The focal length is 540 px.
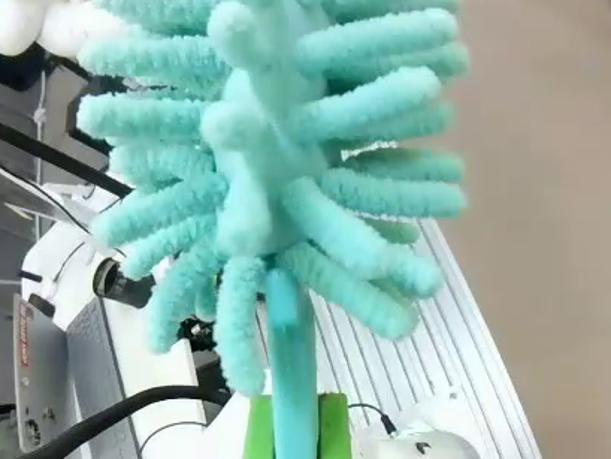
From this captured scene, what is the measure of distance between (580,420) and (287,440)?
0.546m

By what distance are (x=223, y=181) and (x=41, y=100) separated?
14.966 feet

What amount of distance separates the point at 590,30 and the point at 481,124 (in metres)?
0.225

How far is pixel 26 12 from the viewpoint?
2.823 ft

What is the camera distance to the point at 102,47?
0.322 feet

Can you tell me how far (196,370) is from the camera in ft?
3.099

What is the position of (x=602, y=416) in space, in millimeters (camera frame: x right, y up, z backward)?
(332, -199, -511)

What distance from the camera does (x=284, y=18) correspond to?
9.0cm

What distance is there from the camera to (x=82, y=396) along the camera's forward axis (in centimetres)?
106.0

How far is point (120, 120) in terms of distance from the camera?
100 mm

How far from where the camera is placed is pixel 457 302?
0.799m

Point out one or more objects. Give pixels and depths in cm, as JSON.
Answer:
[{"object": "teal fluffy duster", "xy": [292, 103], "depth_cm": 9.3}]

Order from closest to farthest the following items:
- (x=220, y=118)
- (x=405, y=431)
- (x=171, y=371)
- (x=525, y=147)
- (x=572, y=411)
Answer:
(x=220, y=118), (x=572, y=411), (x=525, y=147), (x=405, y=431), (x=171, y=371)

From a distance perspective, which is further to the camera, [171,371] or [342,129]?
[171,371]

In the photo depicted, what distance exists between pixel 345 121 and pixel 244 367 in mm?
51

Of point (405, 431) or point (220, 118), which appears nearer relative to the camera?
point (220, 118)

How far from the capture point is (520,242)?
64.4 cm

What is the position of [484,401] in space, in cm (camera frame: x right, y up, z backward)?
(26.1, -24.4, -72.5)
